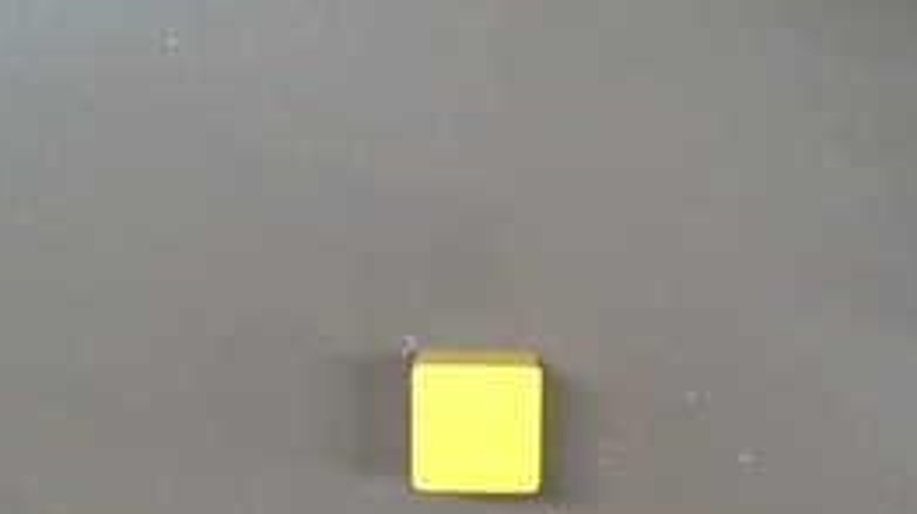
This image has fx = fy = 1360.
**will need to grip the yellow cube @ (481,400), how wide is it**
About 5.0 centimeters.

